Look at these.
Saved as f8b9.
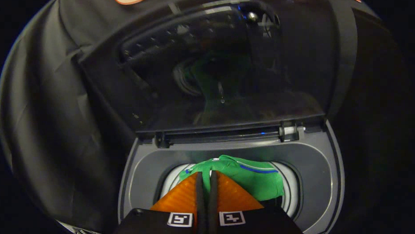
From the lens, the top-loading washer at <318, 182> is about 14.2 cm away.
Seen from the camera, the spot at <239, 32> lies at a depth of 11.9 cm.
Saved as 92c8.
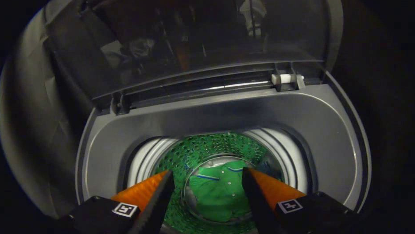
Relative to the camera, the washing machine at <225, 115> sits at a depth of 17.5 cm.
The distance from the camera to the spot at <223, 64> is 14.8 cm.
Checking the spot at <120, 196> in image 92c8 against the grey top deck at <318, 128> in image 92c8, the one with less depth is the spot at <120, 196> in image 92c8.
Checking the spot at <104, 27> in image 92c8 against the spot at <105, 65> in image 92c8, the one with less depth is the spot at <104, 27> in image 92c8.
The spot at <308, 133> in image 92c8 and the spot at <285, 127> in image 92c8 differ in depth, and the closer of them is the spot at <308, 133> in image 92c8.
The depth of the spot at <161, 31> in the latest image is 11.8 cm.
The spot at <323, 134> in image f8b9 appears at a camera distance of 16.9 cm.
